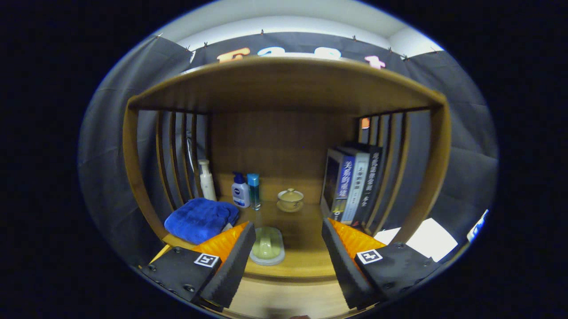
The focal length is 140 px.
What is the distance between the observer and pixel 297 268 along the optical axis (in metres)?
0.210

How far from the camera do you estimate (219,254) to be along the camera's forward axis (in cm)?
7.0

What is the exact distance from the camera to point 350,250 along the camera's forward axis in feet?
0.250

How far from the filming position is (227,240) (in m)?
0.094

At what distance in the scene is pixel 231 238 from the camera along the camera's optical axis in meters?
0.098

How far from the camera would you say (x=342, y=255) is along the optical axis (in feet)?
0.230

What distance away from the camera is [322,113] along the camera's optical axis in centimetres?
41.6

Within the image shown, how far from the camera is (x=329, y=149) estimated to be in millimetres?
423

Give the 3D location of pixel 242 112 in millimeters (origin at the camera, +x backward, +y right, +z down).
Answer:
(-427, -148, -186)

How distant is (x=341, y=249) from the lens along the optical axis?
80mm
